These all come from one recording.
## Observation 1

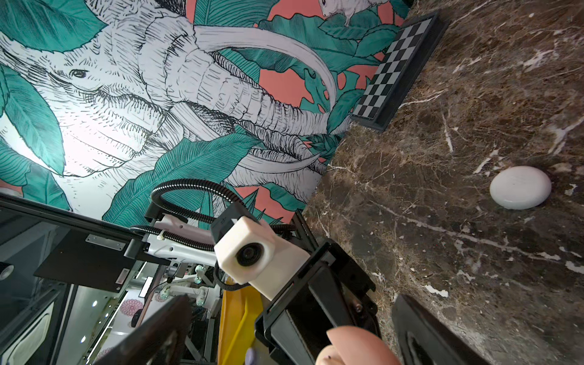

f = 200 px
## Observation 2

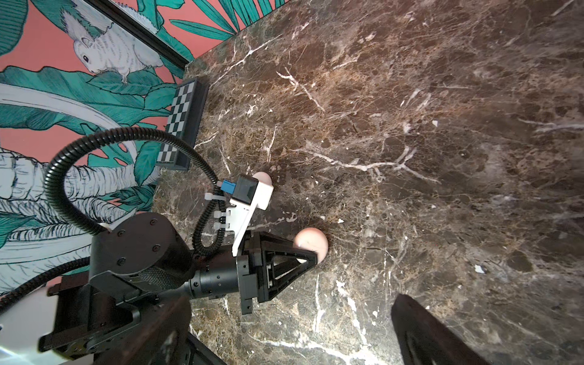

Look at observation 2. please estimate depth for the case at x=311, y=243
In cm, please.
Roughly 27.6 centimeters from the viewpoint.
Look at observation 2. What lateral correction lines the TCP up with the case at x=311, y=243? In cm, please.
3.1 centimeters to the right to line up with the case at x=311, y=243.
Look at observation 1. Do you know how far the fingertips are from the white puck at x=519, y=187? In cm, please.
It measures 30.9 centimeters.
